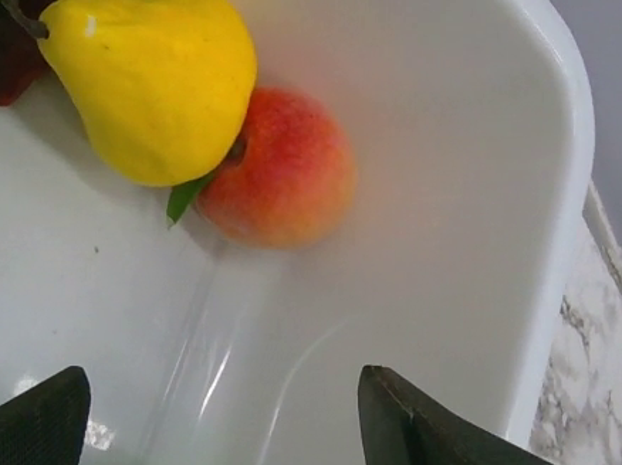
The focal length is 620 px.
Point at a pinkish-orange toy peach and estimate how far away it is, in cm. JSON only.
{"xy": [274, 202], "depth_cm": 25.4}
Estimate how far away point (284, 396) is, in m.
0.28
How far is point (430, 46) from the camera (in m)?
0.23
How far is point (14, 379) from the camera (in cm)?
24.8
